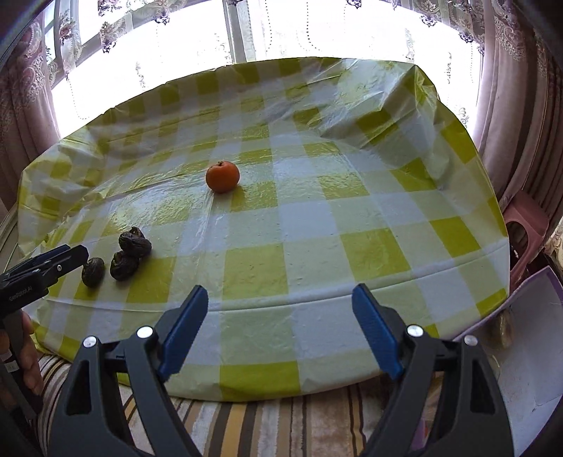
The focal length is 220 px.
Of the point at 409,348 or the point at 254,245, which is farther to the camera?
the point at 254,245

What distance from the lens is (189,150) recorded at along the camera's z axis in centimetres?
42.1

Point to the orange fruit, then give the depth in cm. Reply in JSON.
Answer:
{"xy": [222, 176], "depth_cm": 26.5}

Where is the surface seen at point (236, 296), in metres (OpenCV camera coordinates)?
(-0.037, 0.055, 0.176)

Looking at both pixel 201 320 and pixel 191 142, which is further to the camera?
pixel 191 142

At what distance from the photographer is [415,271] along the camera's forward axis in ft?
0.558

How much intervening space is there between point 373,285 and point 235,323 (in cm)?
11.9

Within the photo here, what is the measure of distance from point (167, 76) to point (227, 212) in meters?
0.543

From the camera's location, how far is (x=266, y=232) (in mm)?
225

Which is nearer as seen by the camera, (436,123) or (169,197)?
(436,123)

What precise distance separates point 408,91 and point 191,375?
0.443 metres

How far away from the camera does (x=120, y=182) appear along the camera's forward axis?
38.1 centimetres

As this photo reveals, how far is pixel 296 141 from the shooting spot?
14.86 inches

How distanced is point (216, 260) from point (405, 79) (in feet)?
1.235

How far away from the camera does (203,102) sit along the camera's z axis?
47.8 cm

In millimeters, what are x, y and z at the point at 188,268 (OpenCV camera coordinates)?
(-92, 37, 201)

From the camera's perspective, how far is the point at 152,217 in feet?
0.879

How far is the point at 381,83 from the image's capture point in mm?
286
